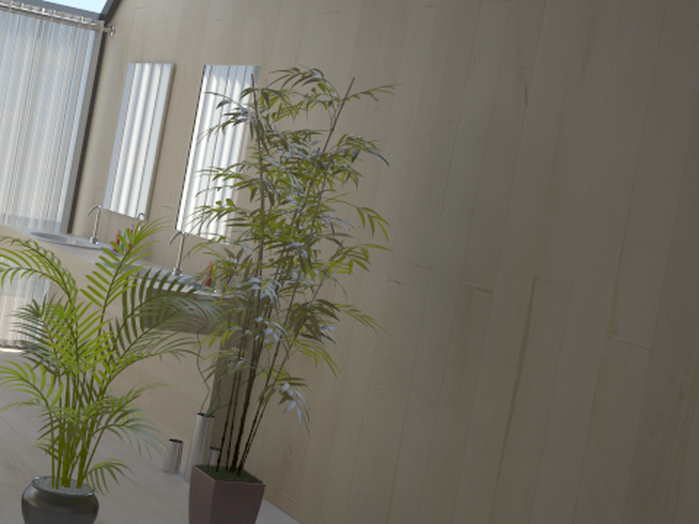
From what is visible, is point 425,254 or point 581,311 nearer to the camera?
point 581,311

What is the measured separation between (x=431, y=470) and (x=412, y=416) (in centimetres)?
22

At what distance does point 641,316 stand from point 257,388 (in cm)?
227

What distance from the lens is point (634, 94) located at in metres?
3.94

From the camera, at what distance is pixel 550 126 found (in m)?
4.24

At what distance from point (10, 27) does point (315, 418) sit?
11.8 ft

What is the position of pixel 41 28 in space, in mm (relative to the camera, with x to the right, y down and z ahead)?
(-1867, -1418, 7649)

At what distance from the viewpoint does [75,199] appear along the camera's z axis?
798 cm

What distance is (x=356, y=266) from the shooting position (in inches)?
202

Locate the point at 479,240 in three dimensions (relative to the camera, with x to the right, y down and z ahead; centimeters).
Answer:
(44, -8, 449)

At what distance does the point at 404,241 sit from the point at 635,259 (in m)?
1.18

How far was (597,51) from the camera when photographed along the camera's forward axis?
4.10 m

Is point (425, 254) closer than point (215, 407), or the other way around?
point (425, 254)

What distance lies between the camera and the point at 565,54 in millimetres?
4224

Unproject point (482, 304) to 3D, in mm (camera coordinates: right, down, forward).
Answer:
(440, 139, 4433)

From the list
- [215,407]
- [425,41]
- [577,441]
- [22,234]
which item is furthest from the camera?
[22,234]

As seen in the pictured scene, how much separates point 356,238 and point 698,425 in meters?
1.86

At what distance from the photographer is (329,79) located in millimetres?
5492

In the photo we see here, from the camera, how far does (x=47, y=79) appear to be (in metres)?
7.69

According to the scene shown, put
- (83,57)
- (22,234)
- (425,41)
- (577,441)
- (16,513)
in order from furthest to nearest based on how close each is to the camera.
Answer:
(83,57) → (22,234) → (425,41) → (16,513) → (577,441)

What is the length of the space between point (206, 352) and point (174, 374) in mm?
341

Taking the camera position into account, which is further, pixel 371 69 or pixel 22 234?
pixel 22 234

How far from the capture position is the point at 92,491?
4.28m
